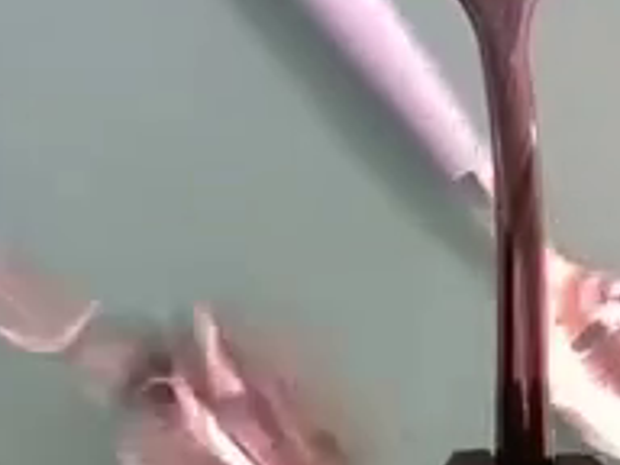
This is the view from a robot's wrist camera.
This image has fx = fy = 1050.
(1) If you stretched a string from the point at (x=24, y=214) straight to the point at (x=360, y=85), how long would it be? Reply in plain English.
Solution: Straight-line distance, the point at (x=24, y=214) to the point at (x=360, y=85): 67 mm.
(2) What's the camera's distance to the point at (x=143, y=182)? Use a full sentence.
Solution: The point at (x=143, y=182) is at a depth of 200 mm.
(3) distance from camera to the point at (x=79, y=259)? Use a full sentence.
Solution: The depth of the point at (x=79, y=259) is 195 mm.
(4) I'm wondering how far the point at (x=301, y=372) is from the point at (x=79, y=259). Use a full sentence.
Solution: The straight-line distance between the point at (x=79, y=259) and the point at (x=301, y=372) is 45 mm.
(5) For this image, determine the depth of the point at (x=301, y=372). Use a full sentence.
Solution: The range from the camera to the point at (x=301, y=372) is 196 mm.
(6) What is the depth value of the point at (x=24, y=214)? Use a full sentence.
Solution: The point at (x=24, y=214) appears at a camera distance of 195 mm.
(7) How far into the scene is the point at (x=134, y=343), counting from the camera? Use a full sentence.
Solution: The point at (x=134, y=343) appears at a camera distance of 193 mm.
